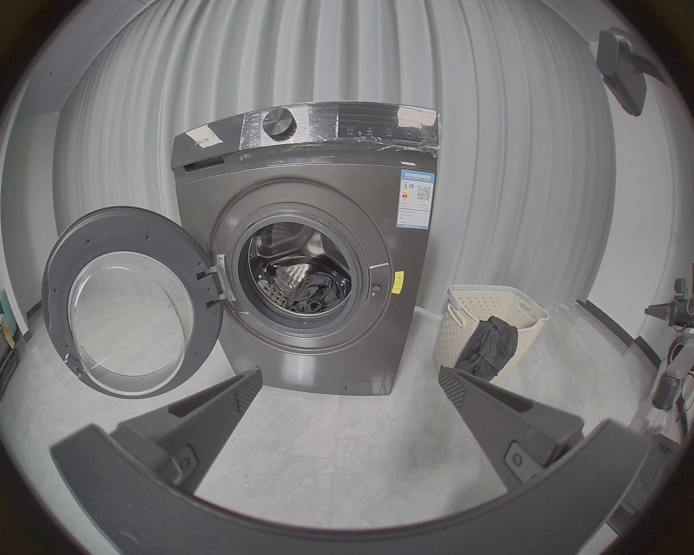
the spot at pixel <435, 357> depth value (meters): 0.74
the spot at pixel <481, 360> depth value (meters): 0.44
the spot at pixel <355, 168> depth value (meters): 0.31
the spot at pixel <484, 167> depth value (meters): 0.74
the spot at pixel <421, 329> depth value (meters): 0.97
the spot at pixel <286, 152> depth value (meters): 0.30
